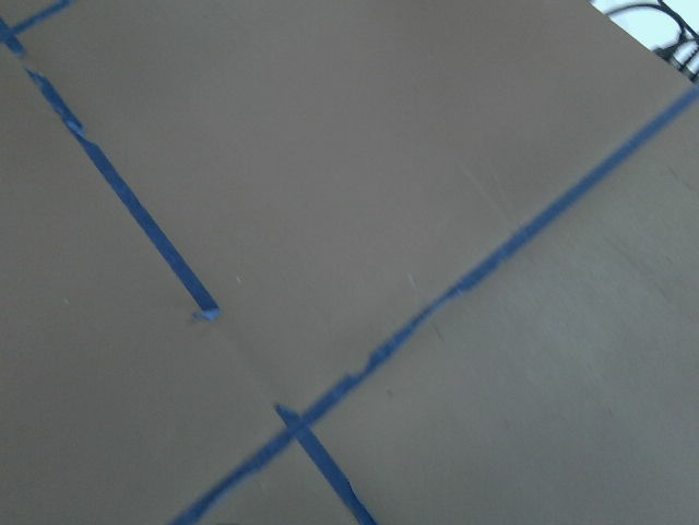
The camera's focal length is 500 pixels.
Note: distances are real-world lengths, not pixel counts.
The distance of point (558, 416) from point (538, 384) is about 22 mm.
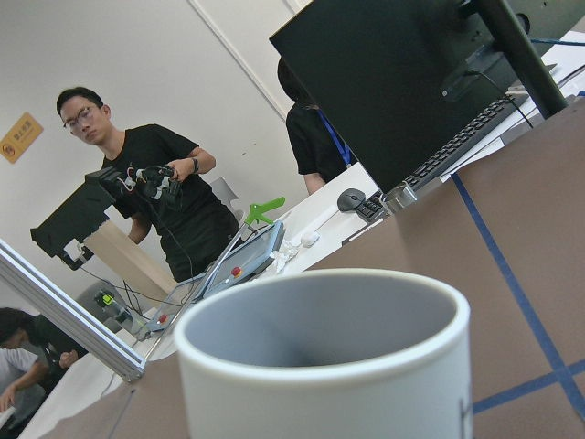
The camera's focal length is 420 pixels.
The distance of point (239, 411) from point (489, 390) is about 334 mm.
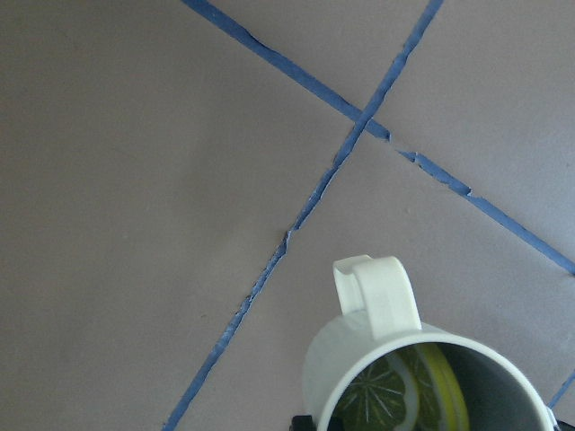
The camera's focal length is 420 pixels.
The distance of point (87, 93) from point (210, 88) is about 83 mm.
